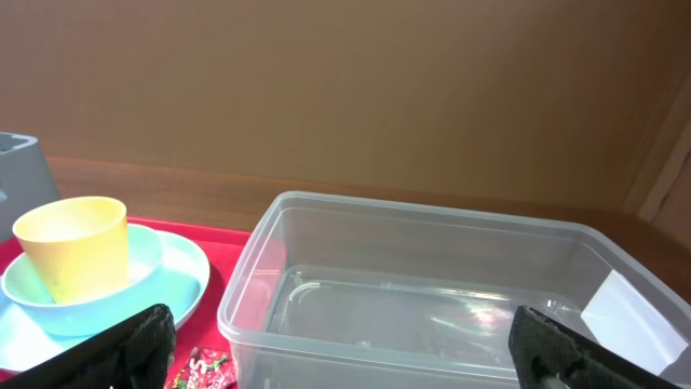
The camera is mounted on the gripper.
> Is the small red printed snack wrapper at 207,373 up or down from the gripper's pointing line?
down
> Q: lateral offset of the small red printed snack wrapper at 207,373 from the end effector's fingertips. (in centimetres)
left: 10.2 centimetres
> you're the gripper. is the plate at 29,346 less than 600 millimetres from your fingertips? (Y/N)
Y
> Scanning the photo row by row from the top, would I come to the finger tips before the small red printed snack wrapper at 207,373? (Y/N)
Y
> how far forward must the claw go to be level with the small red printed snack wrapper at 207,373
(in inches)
4.3 inches
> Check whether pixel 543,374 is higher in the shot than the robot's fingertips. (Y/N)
N
